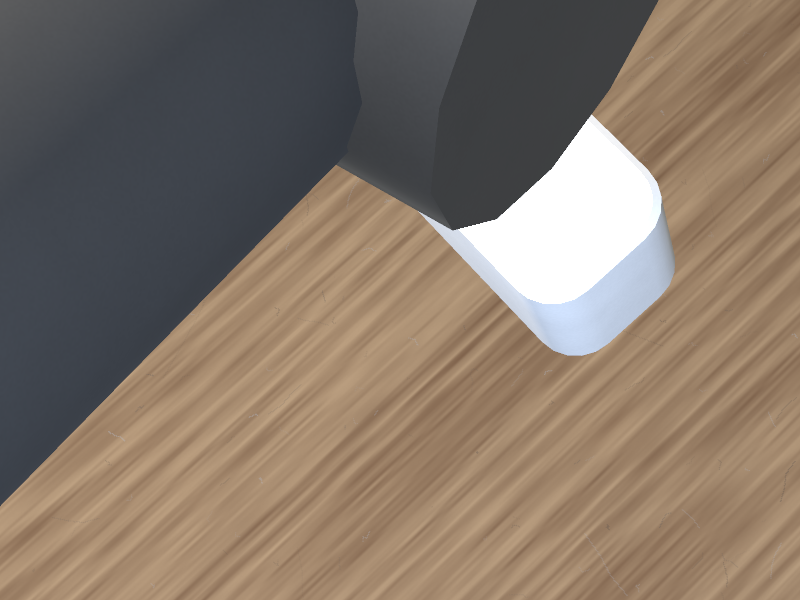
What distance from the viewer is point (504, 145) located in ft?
1.280

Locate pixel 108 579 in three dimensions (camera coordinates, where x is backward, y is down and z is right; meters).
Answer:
(-1.023, 0.141, -0.147)

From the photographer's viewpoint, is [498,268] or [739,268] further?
[739,268]

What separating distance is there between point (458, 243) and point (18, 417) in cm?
23.7

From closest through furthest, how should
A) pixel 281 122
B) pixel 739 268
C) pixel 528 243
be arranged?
pixel 281 122, pixel 528 243, pixel 739 268

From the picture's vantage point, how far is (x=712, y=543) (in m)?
1.009

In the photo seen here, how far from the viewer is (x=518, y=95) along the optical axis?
0.382m

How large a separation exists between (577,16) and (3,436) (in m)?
0.146

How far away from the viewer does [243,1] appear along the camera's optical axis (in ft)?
1.094

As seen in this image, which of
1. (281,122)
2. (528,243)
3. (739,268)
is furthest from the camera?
(739,268)

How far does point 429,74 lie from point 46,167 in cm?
7.4

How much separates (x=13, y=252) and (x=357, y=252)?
2.611 ft

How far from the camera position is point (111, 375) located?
0.332 meters

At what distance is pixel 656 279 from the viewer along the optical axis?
1.724 feet

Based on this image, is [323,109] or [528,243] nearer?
[323,109]

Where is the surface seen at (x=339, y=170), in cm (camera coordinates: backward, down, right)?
(-112.1, -7.2, -3.4)

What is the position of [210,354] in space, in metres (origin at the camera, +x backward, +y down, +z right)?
(-1.076, 0.029, -0.101)

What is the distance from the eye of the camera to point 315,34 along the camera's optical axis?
34.4 cm

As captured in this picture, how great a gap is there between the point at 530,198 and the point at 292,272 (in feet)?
1.977

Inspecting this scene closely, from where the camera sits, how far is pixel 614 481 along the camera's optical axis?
3.372 feet

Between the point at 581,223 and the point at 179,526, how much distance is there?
0.577 meters

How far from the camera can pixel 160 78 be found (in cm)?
32.2
